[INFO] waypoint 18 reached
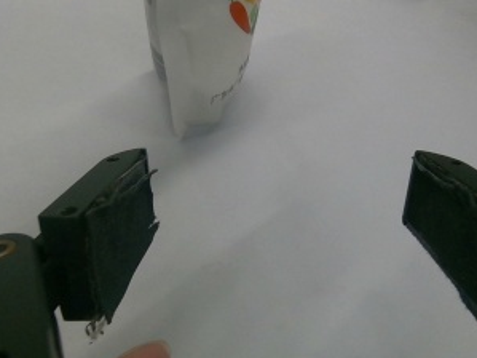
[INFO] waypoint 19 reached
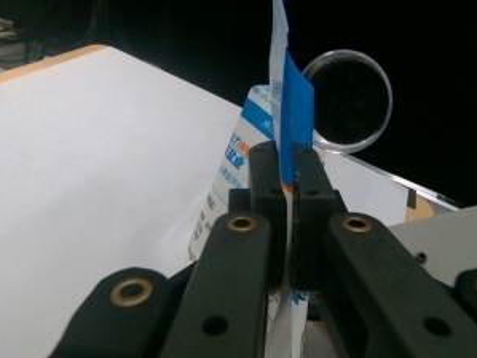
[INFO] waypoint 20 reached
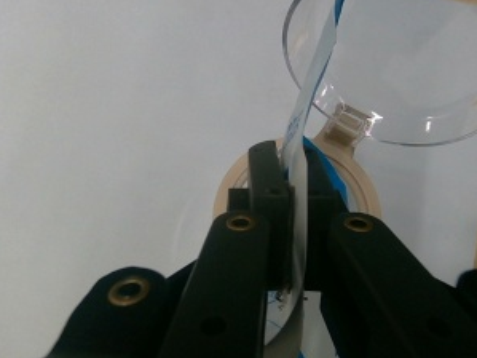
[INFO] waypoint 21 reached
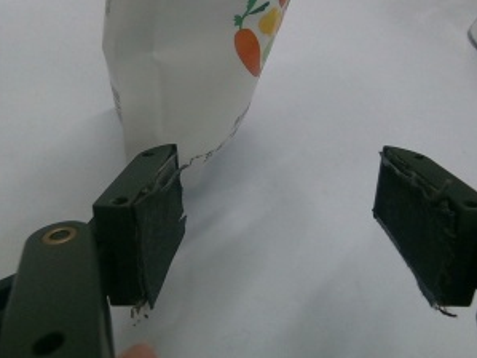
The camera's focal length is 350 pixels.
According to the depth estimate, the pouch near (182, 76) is 9.9 cm from the camera.
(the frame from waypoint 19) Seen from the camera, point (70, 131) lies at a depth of 39.2 cm.
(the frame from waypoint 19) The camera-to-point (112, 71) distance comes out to 50.7 cm.
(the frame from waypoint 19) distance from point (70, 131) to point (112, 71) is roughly 15.5 cm
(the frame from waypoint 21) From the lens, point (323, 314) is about 12.0 cm away.
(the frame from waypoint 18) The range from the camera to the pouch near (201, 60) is 15.8 cm.
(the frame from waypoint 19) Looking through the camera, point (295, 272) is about 9.0 cm away.
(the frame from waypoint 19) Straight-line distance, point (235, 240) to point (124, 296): 2.3 cm.
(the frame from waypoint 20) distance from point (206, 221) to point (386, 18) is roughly 22.5 cm
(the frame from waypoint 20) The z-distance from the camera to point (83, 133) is 27.4 cm.
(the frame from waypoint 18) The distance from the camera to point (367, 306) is 14.5 cm.
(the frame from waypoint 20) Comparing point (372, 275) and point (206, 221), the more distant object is point (206, 221).
